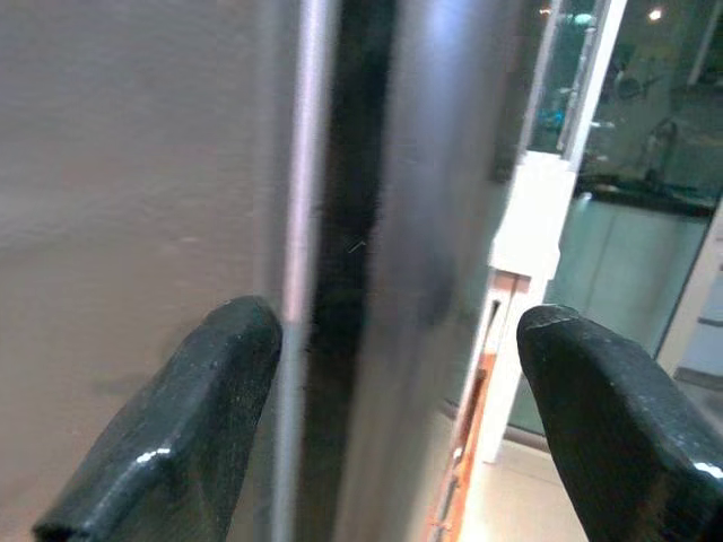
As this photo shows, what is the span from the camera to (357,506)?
0.408ft

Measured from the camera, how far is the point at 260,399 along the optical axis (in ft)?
0.334

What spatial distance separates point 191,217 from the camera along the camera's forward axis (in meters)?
0.099

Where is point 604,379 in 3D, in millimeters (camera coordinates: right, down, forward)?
(36, 16, 68)

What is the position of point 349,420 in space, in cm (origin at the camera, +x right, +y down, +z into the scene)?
(-0.4, 3.7, 11.3)

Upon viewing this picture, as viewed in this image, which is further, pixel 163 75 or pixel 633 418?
pixel 163 75

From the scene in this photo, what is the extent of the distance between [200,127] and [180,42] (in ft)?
0.050

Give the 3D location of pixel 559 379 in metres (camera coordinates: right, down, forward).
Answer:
(0.035, 0.020, 0.083)

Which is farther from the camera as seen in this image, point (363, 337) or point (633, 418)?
point (363, 337)

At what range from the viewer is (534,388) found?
0.095m

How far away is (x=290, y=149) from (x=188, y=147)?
2.2cm

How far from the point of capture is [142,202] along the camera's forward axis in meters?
0.100

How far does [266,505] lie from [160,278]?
68mm

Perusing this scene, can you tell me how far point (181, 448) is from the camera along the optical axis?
0.190 ft

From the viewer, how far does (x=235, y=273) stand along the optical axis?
105mm

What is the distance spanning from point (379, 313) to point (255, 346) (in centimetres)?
2.9

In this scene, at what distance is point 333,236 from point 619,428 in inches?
2.35

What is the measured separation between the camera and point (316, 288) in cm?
9.8

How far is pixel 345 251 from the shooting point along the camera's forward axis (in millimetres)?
95
